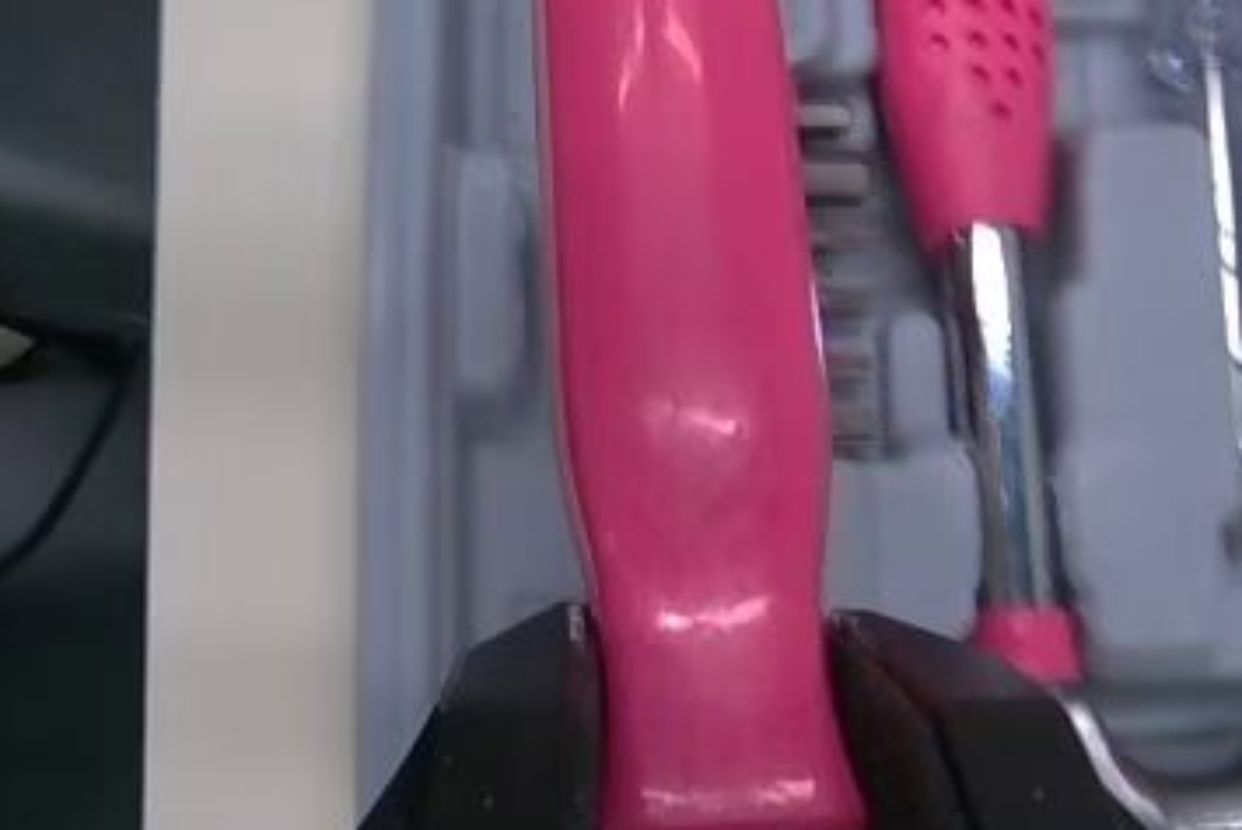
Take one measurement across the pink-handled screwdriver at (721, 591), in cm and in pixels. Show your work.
Actual size ≈ 1.6 cm
Endpoints: (593, 604), (819, 582)
Size in pixels = √((819 − 593)² + (604 − 582)²) = 227 px
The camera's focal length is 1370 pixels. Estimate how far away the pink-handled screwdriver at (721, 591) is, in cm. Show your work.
Distance from the camera = focal length × actual size / size in pixels = 1370 × 1.6 / 227 = 9.7 cm
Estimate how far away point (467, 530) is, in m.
0.154
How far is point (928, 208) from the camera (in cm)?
15.9
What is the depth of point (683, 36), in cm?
10.4
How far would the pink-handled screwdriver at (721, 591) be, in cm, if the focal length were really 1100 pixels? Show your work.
Distance from the camera = focal length × actual size / size in pixels = 1100 × 1.6 / 227 = 7.8 cm
